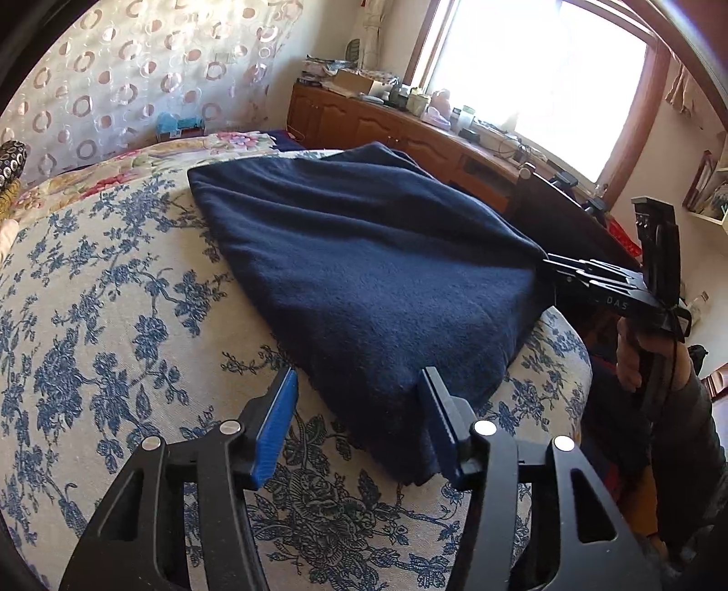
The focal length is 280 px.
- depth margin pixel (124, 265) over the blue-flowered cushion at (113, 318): 0.028 meters.
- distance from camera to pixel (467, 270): 0.197 meters.
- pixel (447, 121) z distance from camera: 1.269 meters.
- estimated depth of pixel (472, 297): 0.174 meters.
